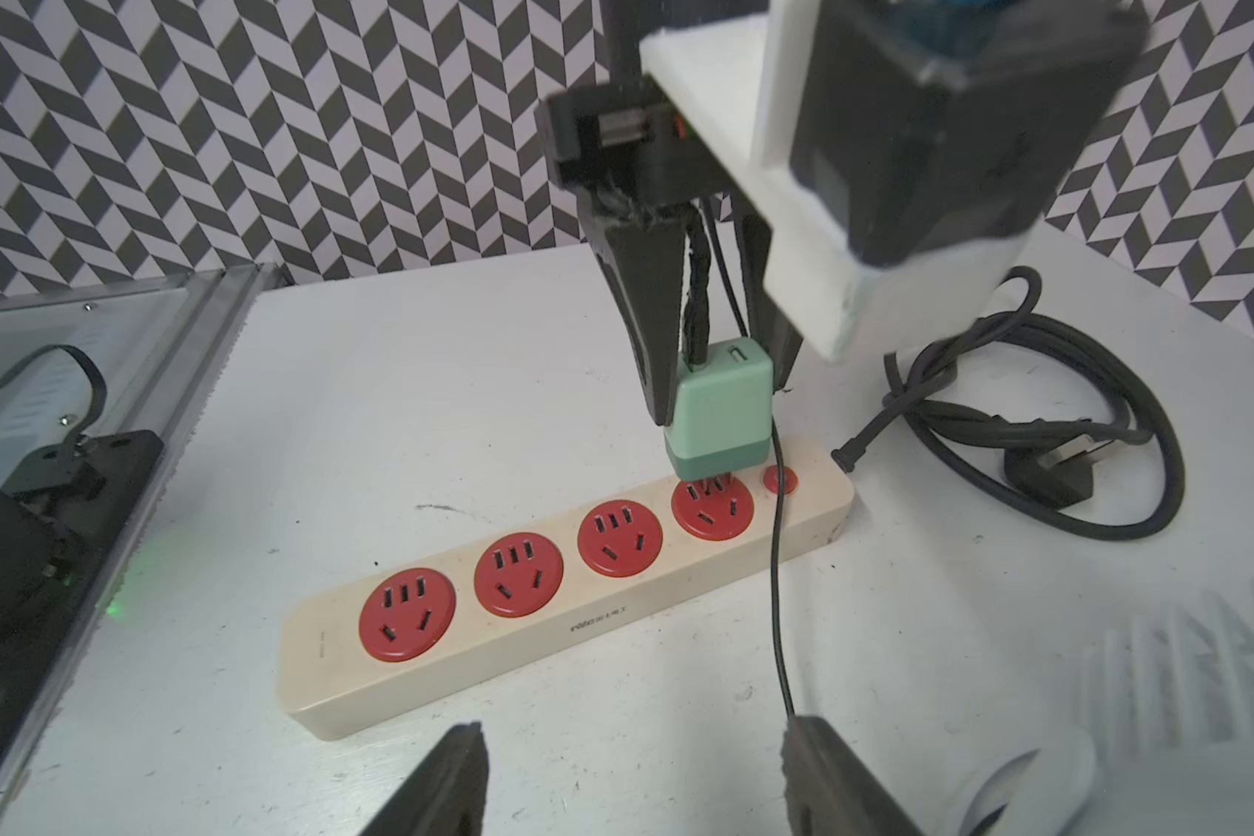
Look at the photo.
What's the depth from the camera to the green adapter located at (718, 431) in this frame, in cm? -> 19.5 cm
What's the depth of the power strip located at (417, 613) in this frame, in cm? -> 19.7 cm
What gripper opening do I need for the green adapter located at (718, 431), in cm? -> 3.8 cm
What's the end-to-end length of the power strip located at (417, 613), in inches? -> 8.6 in
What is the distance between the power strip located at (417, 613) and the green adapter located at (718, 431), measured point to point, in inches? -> 5.4 in
